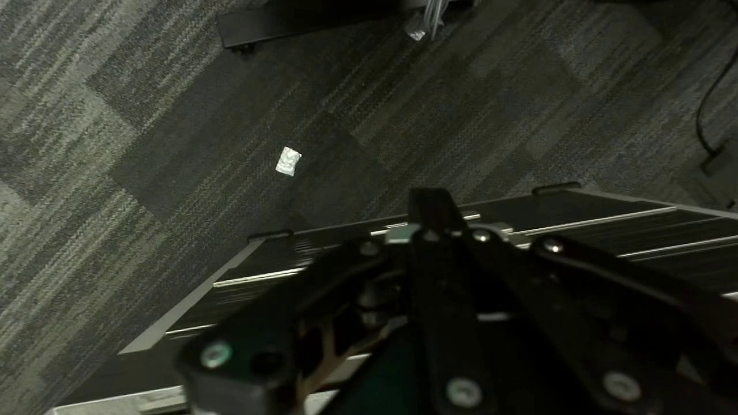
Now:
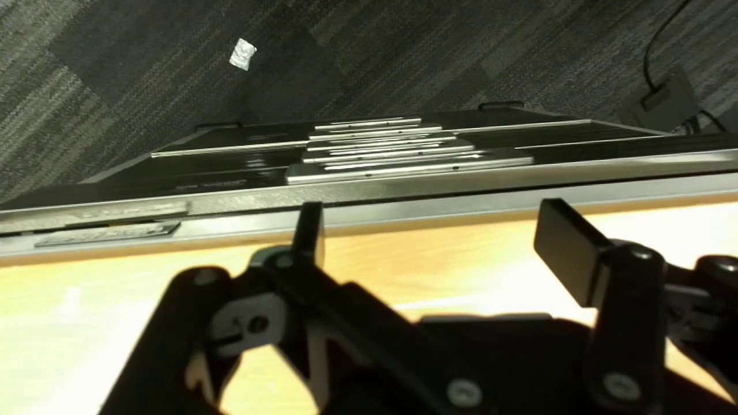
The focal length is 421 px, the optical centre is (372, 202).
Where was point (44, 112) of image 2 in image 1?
[102, 233]
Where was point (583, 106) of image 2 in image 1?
[639, 178]
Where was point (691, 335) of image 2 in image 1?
on the gripper
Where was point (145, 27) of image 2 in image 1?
[197, 145]
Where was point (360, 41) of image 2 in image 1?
[401, 137]
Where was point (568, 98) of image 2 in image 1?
[622, 171]
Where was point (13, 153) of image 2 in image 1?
[71, 275]
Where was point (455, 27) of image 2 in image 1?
[495, 115]
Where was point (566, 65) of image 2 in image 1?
[614, 138]
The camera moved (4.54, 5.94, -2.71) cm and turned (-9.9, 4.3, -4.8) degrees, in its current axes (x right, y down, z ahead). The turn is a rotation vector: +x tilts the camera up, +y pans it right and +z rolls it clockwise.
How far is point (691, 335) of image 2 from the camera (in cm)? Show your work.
In image 1: it moves with the camera, so can't triangulate
Estimated depth ≈ 11.3 cm
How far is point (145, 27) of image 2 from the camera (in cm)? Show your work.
In image 1: (197, 145)
Lens distortion: small
With the camera's turn undone = (197, 145) rotated by (9.9, -4.3, 4.8) degrees = (159, 48)
Shift in y = 48 - 27 = 21 px
Pixels from centre = 48 - 202 = -154 px
Depth = (focal length × move down - pixels from centre × move ahead) / shift = (421 × 5.94 - (-154) × (-2.71)) / 21 = (2500.74 - 417.34) / 21 = 2083.4 / 21 = 99.2 cm
